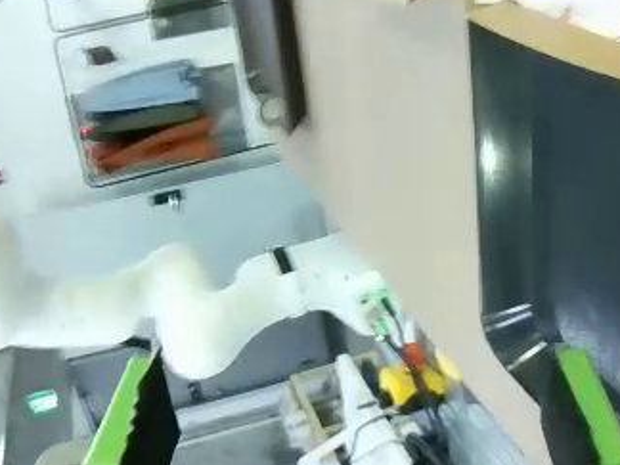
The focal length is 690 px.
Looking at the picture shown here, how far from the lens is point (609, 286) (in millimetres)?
326

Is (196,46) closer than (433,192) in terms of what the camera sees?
No

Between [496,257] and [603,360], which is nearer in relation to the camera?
[603,360]

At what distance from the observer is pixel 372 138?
646 millimetres

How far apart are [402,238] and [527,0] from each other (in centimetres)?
35.8

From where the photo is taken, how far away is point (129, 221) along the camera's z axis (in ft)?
14.325

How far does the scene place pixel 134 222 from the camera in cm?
437.9

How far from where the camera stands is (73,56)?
150.11 inches

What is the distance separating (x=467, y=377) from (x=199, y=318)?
0.553 metres

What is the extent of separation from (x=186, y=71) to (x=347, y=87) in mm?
3578

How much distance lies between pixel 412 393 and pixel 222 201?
357.1 cm

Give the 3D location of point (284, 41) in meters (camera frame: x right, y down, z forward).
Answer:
(-0.032, -0.229, 0.811)

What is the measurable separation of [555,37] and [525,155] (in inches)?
4.16

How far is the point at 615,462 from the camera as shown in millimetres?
94

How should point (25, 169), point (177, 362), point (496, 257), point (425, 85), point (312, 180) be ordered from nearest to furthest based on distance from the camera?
1. point (496, 257)
2. point (425, 85)
3. point (312, 180)
4. point (177, 362)
5. point (25, 169)

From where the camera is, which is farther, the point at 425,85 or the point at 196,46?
the point at 196,46

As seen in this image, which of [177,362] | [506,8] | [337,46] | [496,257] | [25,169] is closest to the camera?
[506,8]

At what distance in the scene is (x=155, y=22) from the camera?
3900 mm

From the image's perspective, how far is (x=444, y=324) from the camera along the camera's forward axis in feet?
1.936

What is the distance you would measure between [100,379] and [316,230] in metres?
1.939

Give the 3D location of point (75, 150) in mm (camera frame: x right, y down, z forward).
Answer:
(-1435, -484, 4056)

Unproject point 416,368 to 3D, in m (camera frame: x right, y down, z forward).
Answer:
(0.164, 0.214, 1.063)

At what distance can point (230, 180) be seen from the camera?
4473 millimetres
